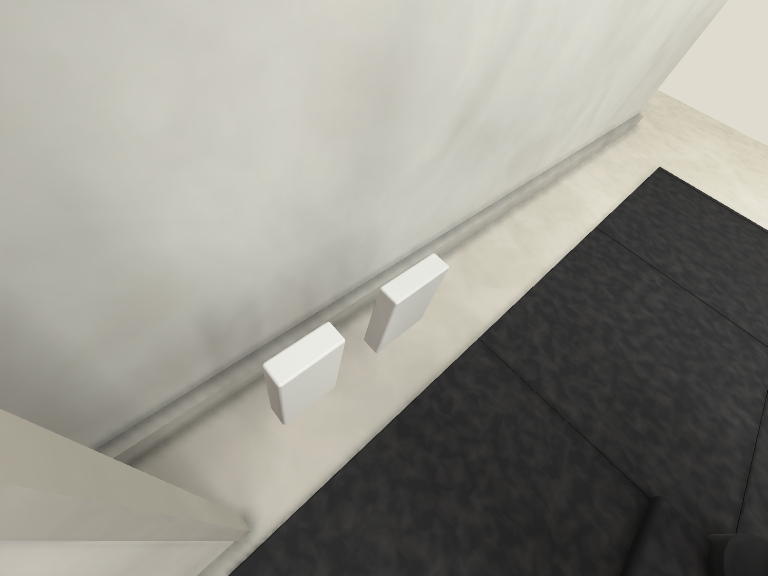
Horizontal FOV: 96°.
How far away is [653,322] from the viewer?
138.0 cm

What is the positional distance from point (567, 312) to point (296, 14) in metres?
1.287

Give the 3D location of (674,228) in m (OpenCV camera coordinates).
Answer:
(1.538, -0.315, 1.824)

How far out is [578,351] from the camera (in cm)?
122.1

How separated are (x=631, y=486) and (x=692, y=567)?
189 millimetres

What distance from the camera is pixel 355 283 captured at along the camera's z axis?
108.4 cm

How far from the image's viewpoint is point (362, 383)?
3.324 feet

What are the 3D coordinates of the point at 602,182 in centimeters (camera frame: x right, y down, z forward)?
(126.0, -60.9, 198.8)

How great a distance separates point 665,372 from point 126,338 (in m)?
1.607

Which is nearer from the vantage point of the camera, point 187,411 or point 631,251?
point 187,411

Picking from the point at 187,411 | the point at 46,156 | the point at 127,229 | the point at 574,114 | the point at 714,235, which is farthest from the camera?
the point at 714,235

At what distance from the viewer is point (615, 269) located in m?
1.529

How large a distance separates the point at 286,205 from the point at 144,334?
335 millimetres

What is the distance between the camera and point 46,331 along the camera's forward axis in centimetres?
47.0

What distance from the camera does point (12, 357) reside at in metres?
0.462

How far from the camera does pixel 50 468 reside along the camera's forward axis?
163mm

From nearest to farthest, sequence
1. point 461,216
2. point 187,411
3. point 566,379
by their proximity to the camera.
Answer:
point 187,411
point 566,379
point 461,216

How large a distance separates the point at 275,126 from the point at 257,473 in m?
0.773

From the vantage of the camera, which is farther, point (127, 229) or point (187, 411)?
point (187, 411)

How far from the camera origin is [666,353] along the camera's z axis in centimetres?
129.6

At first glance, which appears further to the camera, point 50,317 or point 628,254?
point 628,254

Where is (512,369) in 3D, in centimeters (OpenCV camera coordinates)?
(41.8, 26.5, 112.0)

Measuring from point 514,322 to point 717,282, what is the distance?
116.8cm
